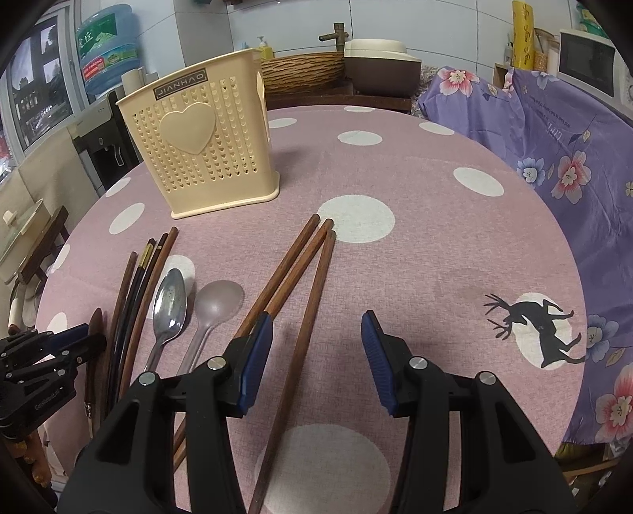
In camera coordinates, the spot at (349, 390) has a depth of 119 mm.
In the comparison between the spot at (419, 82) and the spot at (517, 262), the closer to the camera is the spot at (517, 262).
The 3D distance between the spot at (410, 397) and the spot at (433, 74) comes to 939 mm.
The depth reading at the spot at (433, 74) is 599 mm.
